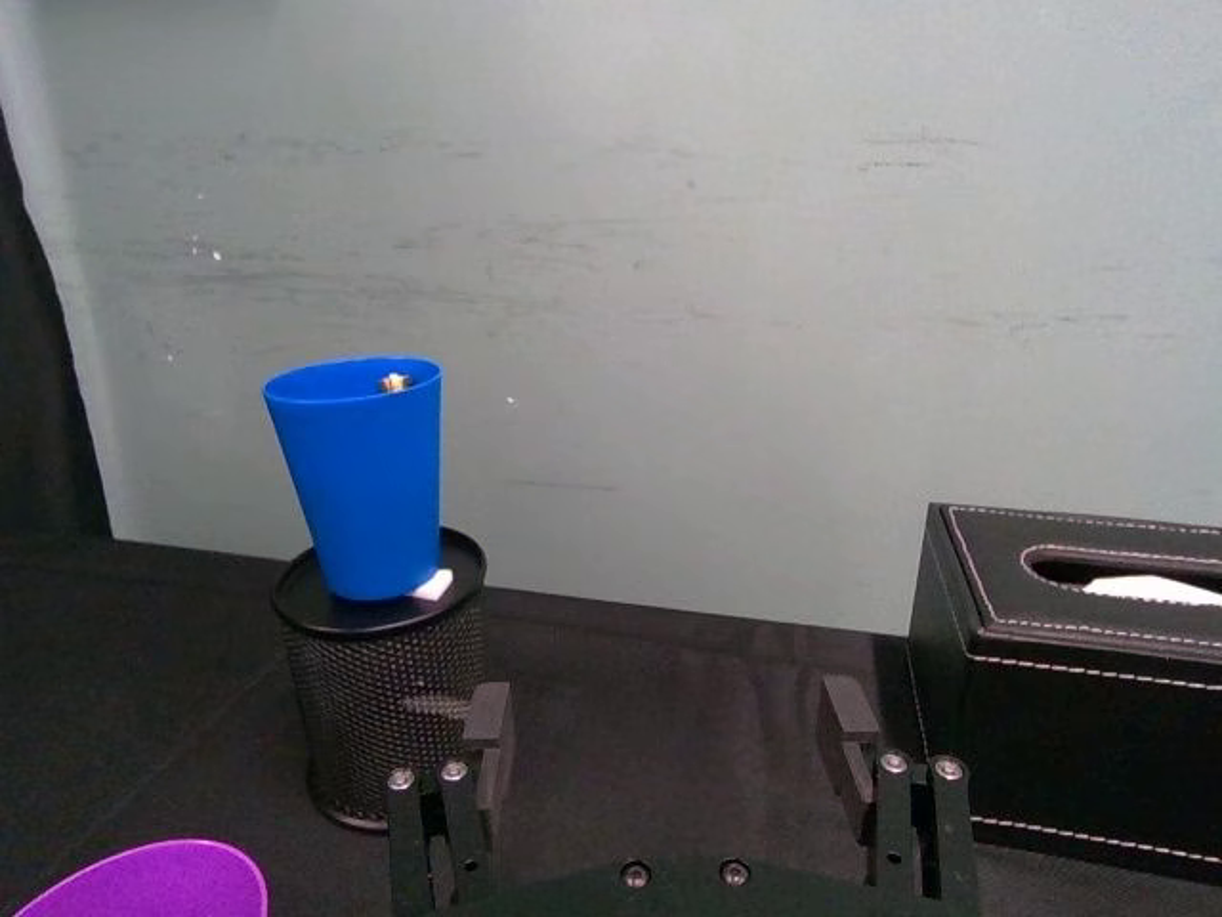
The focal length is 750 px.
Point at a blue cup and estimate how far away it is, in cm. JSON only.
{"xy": [363, 444], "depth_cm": 24.9}
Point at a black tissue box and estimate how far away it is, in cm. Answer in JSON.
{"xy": [1075, 698], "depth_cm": 26.9}
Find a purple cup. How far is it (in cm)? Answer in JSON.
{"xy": [167, 877], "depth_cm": 22.0}
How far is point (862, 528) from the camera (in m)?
0.736
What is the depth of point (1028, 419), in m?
0.670
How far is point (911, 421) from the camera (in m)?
0.692
